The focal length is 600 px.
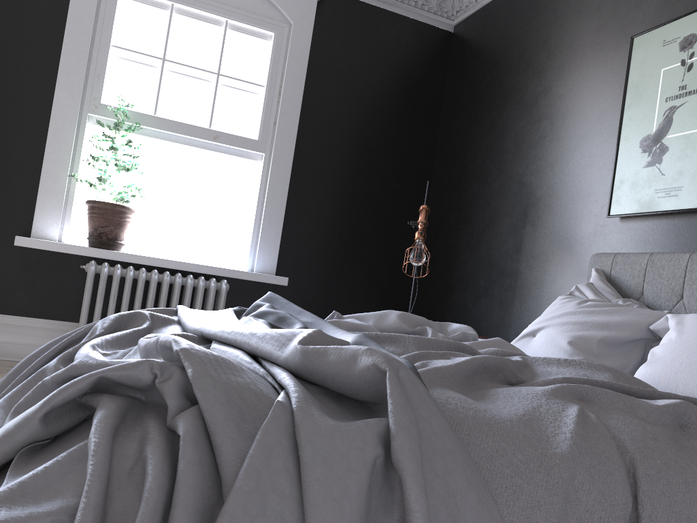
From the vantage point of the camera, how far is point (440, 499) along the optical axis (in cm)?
97

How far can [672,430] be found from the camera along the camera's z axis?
1.50 meters

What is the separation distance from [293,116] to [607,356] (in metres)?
3.38

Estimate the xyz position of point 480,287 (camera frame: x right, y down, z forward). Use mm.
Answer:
(1024, 105, 4693)

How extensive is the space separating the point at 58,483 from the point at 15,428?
0.17m

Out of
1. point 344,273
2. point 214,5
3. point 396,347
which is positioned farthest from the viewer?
point 344,273

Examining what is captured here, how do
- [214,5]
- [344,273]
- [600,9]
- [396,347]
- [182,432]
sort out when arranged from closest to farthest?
[182,432]
[396,347]
[600,9]
[214,5]
[344,273]

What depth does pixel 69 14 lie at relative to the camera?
4.43 m

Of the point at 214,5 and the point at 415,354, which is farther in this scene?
the point at 214,5

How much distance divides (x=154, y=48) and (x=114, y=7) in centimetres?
39

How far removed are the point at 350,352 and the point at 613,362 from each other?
1.88m

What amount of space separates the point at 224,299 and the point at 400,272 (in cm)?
175

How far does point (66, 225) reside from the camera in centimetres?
449

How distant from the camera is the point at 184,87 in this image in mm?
4792

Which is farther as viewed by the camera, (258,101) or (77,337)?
(258,101)

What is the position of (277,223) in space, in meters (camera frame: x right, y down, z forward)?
(-0.59, -0.42, 5.03)

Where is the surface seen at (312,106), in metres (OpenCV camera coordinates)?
(-0.31, -1.46, 5.27)

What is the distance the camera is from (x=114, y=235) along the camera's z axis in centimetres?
444

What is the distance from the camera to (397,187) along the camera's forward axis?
5.58 meters

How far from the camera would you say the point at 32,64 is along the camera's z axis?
448 cm

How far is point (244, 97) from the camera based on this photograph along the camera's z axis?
196 inches

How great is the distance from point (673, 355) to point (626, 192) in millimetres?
1527

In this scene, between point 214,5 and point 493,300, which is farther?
point 214,5
